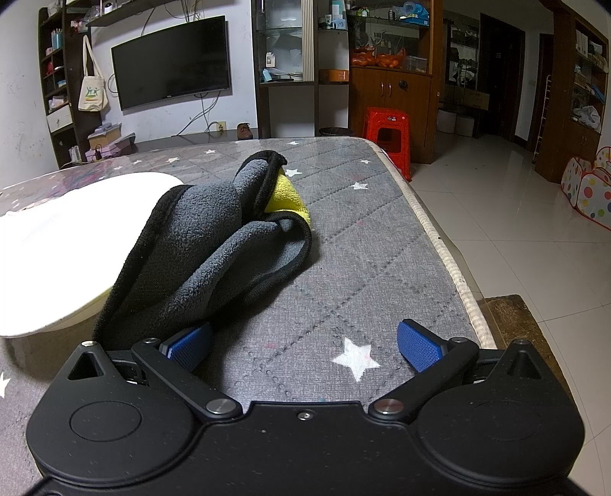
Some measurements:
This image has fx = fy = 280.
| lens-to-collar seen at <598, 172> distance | no collar in view |
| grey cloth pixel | <206, 244> |
